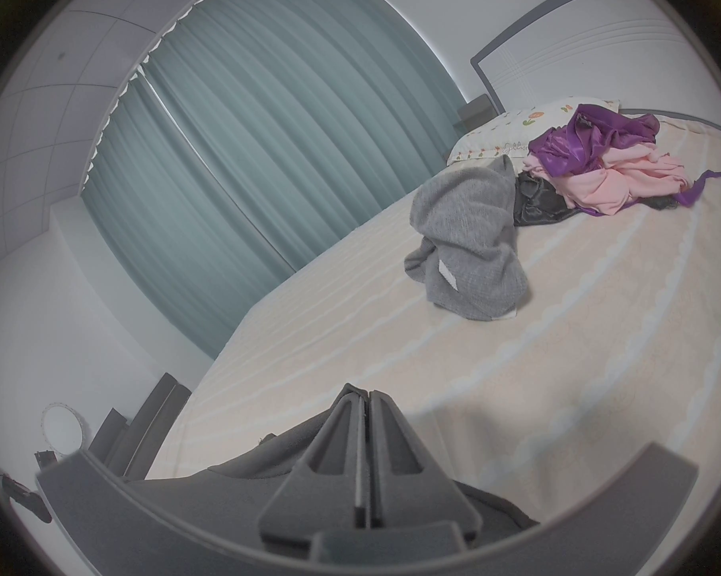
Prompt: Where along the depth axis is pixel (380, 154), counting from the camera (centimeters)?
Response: Close to 118.6 cm.

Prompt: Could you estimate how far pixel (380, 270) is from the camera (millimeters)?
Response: The camera is 459 mm from pixel (380, 270).

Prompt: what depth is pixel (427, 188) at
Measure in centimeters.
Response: That's 26.2 cm.

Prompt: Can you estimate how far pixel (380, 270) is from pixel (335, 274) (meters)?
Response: That's roughly 0.236 m.

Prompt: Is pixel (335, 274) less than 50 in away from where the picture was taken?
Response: yes

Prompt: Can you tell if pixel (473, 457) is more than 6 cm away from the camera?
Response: yes

